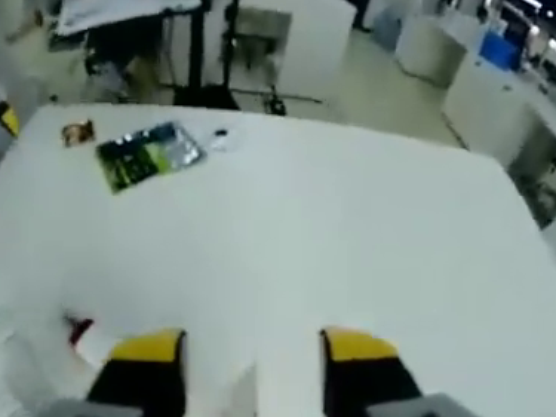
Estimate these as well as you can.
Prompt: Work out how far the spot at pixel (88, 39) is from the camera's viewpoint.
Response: Around 119.8 centimeters.

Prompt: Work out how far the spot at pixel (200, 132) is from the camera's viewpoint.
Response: Around 51.0 centimeters.

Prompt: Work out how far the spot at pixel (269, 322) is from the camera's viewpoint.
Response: Around 33.1 centimeters.

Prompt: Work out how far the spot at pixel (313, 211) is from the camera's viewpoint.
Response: Around 45.3 centimeters.

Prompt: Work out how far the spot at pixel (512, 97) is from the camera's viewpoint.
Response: Around 171.1 centimeters.

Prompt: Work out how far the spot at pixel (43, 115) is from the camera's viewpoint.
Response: Around 45.9 centimeters.

